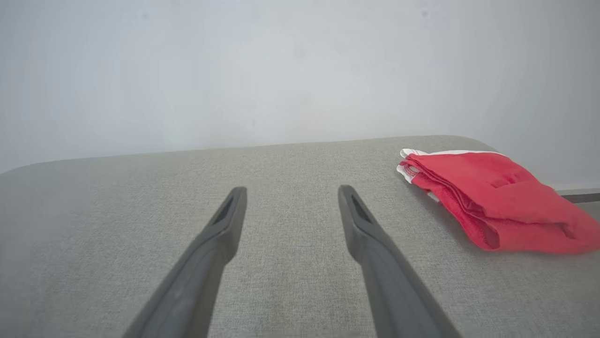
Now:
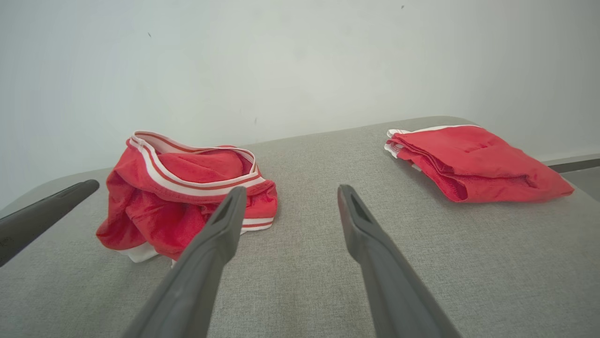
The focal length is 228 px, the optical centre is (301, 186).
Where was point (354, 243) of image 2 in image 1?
on the gripper
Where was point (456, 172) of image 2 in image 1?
[488, 214]
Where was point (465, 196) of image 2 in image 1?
[496, 244]
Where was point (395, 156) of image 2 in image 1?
[410, 180]
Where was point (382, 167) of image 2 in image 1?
[393, 192]
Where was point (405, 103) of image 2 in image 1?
[416, 118]
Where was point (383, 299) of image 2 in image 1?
on the gripper
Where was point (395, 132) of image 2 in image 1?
[411, 153]
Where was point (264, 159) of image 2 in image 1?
[258, 167]
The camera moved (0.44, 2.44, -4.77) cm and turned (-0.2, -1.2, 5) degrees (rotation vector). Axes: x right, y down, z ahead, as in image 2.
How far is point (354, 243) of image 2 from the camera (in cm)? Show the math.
In image 1: it moves with the camera, so can't triangulate
Depth by eye ~ 8.5 cm
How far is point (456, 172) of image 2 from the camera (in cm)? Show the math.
In image 1: (488, 214)
Lens distortion: small
With the camera's turn undone = (488, 214) rotated by (0.2, 1.2, -5) degrees = (498, 197)
Parallax in x = 498 - 456 = 42 px
Pixels from centre = 498 - 301 = 197 px
Depth = (focal length * move right - pixels from centre * move ahead) / parallax = (228 * 0.44 - 197 * (-4.77)) / 42 = (100.32 - (-939.69)) / 42 = 1040.01 / 42 = 24.8 cm
